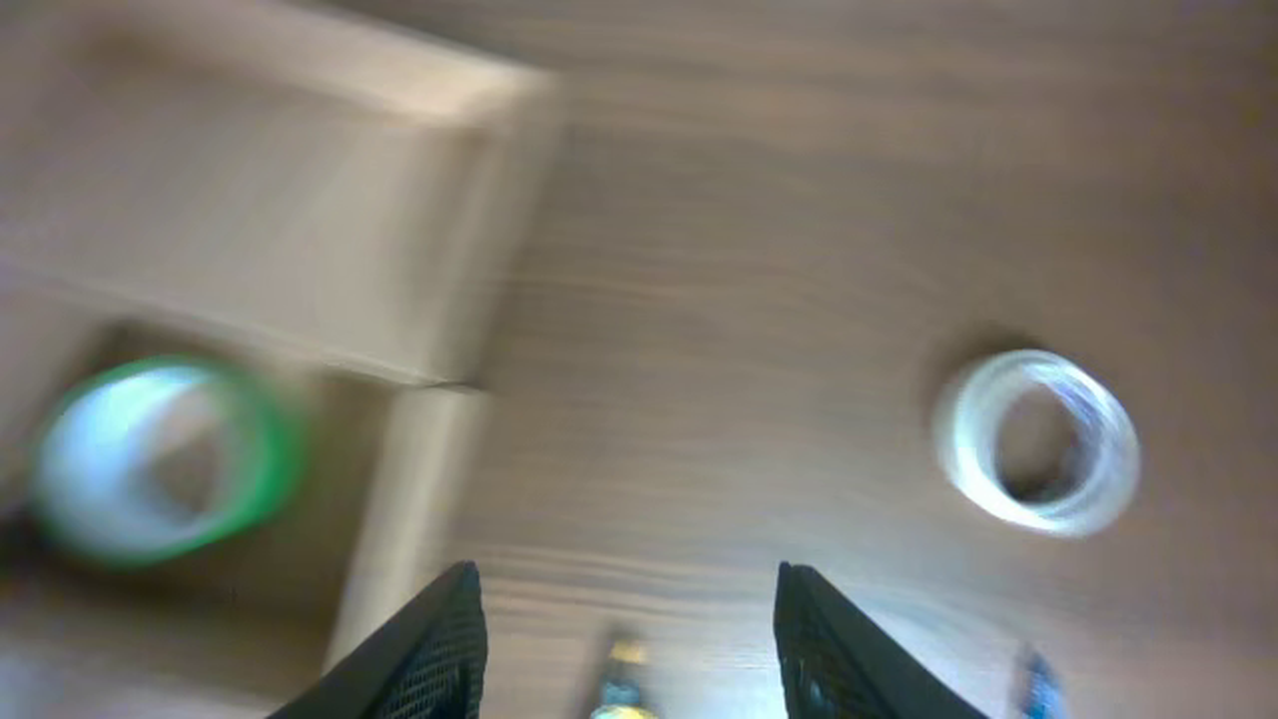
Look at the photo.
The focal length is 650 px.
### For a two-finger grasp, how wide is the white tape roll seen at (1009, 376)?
It measures about 12.4 cm.

